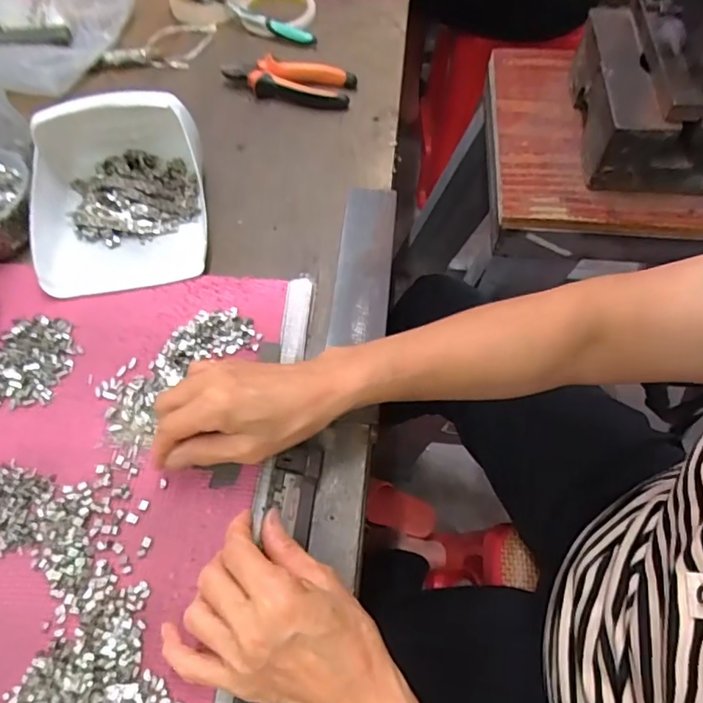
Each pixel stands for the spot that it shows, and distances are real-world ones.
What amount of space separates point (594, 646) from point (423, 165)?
1310 millimetres

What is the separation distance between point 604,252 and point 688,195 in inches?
3.88

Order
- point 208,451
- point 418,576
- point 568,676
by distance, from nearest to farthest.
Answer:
point 208,451
point 568,676
point 418,576

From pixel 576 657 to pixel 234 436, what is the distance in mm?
305

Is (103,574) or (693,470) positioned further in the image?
(103,574)

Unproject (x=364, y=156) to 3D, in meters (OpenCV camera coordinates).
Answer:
(0.014, -0.207, 0.567)

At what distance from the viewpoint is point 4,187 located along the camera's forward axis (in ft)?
1.624

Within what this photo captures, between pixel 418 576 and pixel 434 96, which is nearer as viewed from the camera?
pixel 418 576

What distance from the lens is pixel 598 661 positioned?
1.286 feet

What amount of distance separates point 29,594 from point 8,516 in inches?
2.25

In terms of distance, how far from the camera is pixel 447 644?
0.557 metres

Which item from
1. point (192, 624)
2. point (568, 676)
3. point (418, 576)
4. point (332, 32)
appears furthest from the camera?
point (418, 576)

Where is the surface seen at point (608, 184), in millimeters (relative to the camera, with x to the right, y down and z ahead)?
(275, -179, 572)

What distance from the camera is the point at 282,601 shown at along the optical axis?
0.288m

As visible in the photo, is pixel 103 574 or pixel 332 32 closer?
pixel 103 574

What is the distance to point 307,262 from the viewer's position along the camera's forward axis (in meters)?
0.496

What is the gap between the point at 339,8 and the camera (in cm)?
71.4

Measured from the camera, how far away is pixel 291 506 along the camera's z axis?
1.228 feet

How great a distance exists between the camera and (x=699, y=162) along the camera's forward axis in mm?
543

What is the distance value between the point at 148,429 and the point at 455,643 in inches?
15.28

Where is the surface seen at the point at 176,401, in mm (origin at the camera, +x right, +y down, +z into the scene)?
(-117, 34, 358)

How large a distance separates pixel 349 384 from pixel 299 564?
0.383 ft

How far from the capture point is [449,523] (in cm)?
104.4
